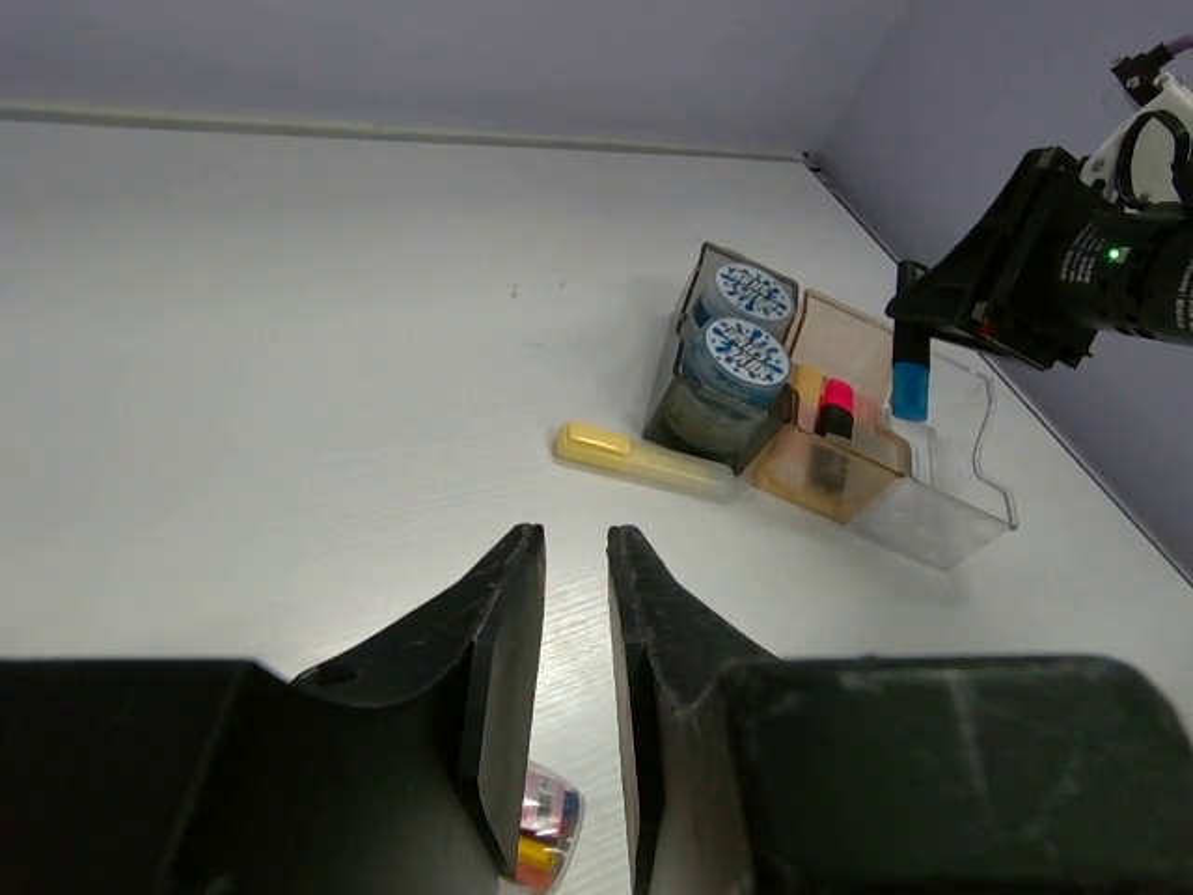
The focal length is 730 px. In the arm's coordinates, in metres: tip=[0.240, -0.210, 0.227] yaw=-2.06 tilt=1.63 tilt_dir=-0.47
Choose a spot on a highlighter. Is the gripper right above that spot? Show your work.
Highlighter: at (582, 442)
Where the gripper would land: (422, 828)
Error right in the picture ≈ 0.059 m
Error up in the picture ≈ 0.216 m
Picture right, in the arm's axes = (cos(yaw), sin(yaw)) = (cos(-2.06), sin(-2.06)) = (-0.470, -0.883)
Picture up, in the arm's axes = (-sin(yaw), cos(yaw)) = (0.883, -0.470)
Move = error right * picture right + error up * picture up = 0.059 * (-0.470, -0.883) + 0.216 * (0.883, -0.470) = (0.163, -0.154) m
Goal = tip + move = (0.240, -0.210) + (0.163, -0.154) = (0.403, -0.364) m
Distance to move = sqrt(0.163^2 + (-0.154)^2) = 0.224 m
Lined up (within 0.02 m)? 0.224 >= 0.02, so no
